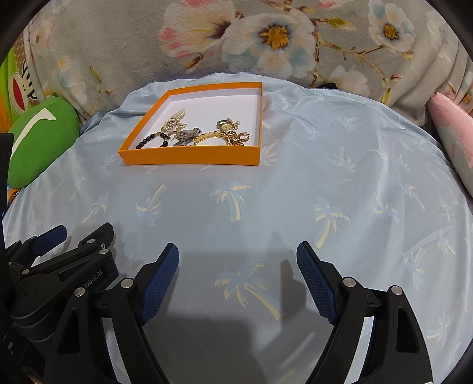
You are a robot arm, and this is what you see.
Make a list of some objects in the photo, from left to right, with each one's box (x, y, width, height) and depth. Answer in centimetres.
floral blanket: [3, 74, 470, 310]; 16.6 cm
orange box: [118, 82, 145, 84]; 32.0 cm
gold bracelet: [194, 131, 37, 15]; 25.5 cm

